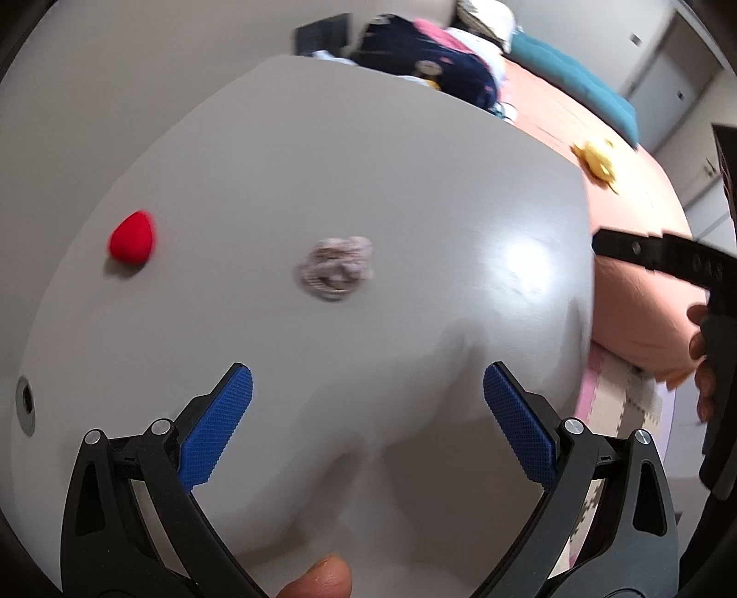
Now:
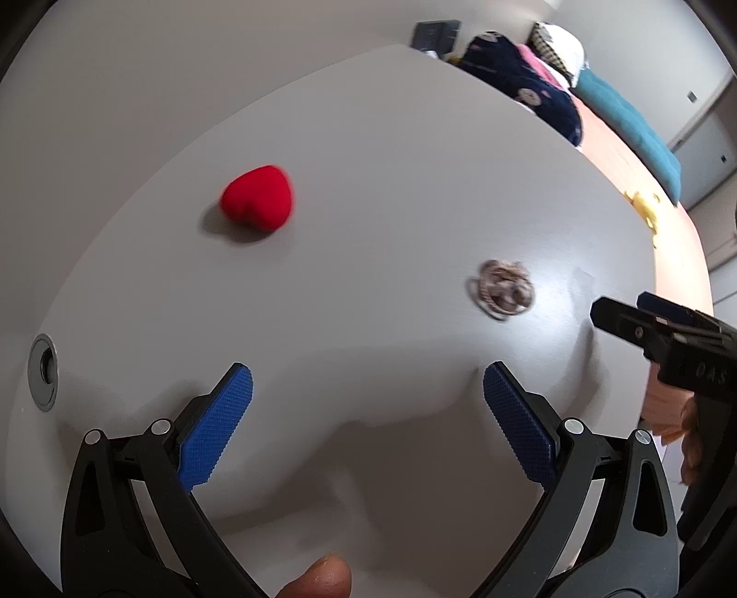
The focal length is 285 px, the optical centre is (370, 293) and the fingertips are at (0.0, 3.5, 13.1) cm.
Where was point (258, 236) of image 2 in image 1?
[135, 269]
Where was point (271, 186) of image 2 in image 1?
[137, 227]
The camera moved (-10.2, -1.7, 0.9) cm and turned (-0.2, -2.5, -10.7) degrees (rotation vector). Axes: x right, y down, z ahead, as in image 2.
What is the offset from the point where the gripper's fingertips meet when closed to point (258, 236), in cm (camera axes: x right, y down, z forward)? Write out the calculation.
Match in image 1: (135, 269)
Lens distortion: too large to triangulate
Depth by eye ≈ 17.2 cm
Right of the camera ≈ -7.3 cm
Down from the camera ≈ -3.7 cm
From the fingertips = (right, down, depth) - fingertips = (-7.3, -3.7, 17.2) - (0.0, 3.5, 13.1) = (-7.3, -7.2, 4.1) cm
Between the fingers? no
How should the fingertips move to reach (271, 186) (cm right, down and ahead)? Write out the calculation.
Match in image 1: (137, 227)
Lens distortion: too large to triangulate
Depth by eye ≈ 16.2 cm
Right of the camera ≈ -6.3 cm
Down from the camera ≈ -6.8 cm
From the fingertips = (right, down, depth) - fingertips = (-6.3, -6.8, 16.2) - (0.0, 3.5, 13.1) = (-6.3, -10.3, 3.1) cm
Between the fingers? no
